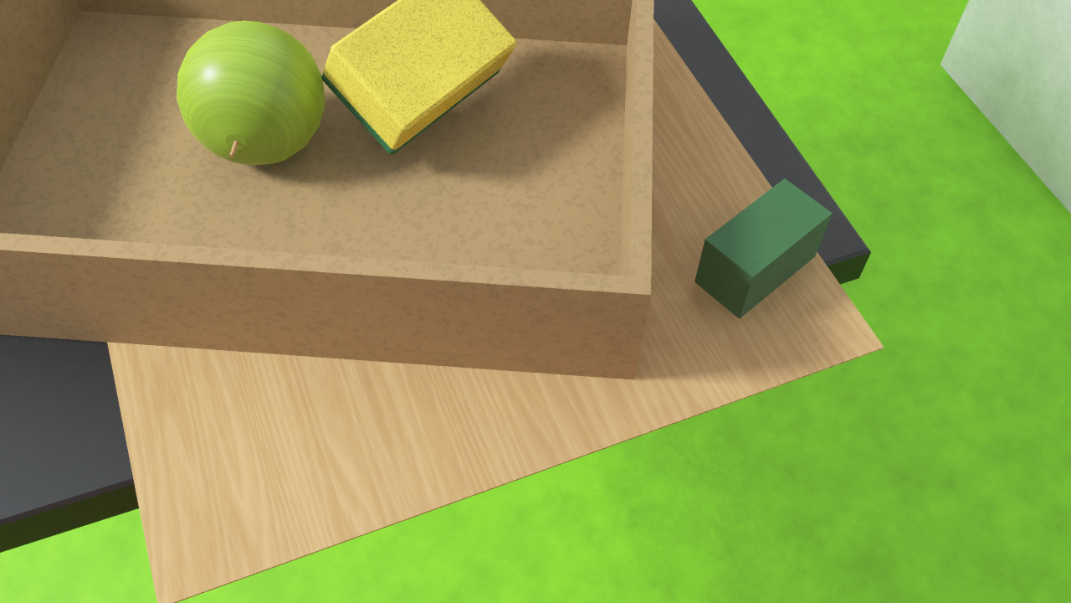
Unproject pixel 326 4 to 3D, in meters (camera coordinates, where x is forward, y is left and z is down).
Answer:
(0.656, 0.134, -0.190)

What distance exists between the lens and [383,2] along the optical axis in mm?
651

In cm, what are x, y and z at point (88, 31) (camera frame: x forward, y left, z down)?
(66.4, 29.0, -17.5)

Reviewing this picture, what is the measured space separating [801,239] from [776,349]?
5.9 cm

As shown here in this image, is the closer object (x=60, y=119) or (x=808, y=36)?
(x=60, y=119)

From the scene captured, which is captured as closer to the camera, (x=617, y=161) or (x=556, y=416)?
(x=556, y=416)

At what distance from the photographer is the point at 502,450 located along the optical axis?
19.65 inches

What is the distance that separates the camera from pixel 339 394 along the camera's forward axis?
51.5 centimetres

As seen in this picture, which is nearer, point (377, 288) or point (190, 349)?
point (377, 288)

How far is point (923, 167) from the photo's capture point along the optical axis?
6.189 ft

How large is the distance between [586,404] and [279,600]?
1.03 metres

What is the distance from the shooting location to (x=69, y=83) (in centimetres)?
63.6

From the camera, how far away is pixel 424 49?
564 mm

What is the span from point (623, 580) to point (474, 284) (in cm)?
105.1

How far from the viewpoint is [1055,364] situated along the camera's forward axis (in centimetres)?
164.3

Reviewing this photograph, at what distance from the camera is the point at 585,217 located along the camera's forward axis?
0.58 metres

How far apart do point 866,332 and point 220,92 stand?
36.4 cm
